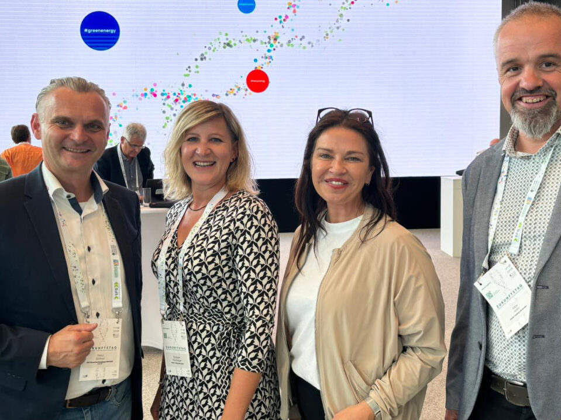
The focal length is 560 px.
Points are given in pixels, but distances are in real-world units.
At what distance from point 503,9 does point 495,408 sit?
9.21 m

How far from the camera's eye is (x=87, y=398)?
5.07ft

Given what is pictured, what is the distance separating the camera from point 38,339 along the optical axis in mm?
1410

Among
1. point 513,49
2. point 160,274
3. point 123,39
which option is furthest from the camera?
point 123,39

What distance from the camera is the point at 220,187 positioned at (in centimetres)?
182

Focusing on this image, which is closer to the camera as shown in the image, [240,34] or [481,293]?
[481,293]

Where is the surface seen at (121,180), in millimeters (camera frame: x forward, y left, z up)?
(5509, 1541, 291)

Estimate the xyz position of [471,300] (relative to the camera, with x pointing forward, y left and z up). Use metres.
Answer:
(1.57, -0.55, -0.26)

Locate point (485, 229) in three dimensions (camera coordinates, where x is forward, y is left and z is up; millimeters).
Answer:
(1508, -568, -53)

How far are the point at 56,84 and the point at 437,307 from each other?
1250 mm

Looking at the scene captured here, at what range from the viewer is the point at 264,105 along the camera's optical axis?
896cm

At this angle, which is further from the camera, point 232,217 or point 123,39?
point 123,39

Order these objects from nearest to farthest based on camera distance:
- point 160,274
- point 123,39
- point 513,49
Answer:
1. point 513,49
2. point 160,274
3. point 123,39

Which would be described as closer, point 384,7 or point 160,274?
point 160,274

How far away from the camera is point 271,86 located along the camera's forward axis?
8.93 metres

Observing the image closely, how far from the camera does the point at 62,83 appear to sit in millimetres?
1595

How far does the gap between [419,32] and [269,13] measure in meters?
2.47

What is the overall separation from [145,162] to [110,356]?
564cm

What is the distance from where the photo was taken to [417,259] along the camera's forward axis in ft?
5.14

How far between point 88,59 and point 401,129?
5.07m

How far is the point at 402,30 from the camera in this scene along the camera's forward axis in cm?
900

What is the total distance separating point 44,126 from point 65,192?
19 cm

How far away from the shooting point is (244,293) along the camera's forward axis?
1590 mm
